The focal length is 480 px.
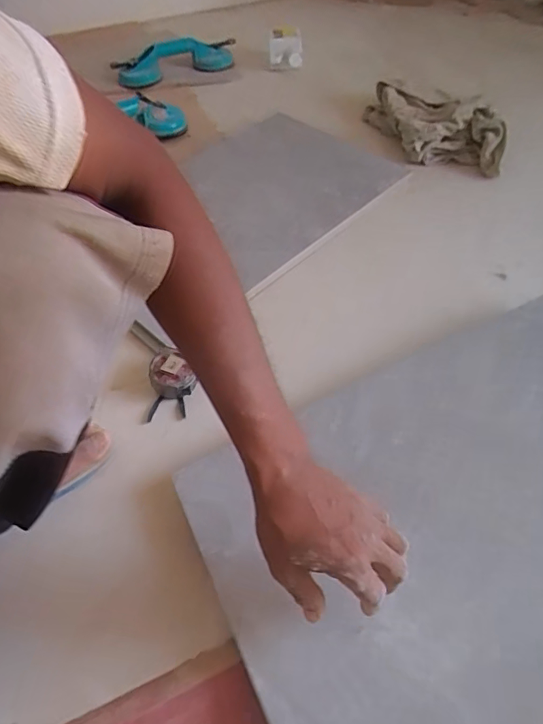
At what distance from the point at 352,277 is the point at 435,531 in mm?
468

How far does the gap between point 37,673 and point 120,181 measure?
482 millimetres

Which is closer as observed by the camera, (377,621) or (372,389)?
(377,621)

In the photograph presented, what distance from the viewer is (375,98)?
1.076m

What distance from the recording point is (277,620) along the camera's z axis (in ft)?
1.451

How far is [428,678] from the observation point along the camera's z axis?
1.349ft

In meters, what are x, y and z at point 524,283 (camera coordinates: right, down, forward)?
(0.402, -0.125, 0.761)

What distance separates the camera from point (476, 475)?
1.691 feet

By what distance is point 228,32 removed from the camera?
1361 mm

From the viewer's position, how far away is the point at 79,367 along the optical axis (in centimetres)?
27.6

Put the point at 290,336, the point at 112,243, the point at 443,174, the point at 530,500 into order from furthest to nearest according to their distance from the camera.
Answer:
the point at 443,174 > the point at 290,336 > the point at 530,500 > the point at 112,243

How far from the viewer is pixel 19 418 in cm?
26.1

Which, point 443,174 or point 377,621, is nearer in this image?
point 377,621

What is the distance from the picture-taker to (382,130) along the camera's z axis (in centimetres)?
105.5

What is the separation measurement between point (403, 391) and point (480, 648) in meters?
0.283

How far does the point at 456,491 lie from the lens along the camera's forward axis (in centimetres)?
50.9

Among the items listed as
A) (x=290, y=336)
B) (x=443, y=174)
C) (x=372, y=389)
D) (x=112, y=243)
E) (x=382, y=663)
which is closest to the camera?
(x=112, y=243)

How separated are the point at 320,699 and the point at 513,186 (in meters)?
0.904

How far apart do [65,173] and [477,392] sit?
1.662 ft

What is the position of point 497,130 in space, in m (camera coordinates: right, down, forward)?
(0.433, -0.445, 0.917)

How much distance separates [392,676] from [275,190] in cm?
74.8

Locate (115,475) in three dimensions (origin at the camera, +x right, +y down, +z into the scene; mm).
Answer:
(-194, 140, 593)

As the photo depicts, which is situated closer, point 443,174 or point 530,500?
point 530,500
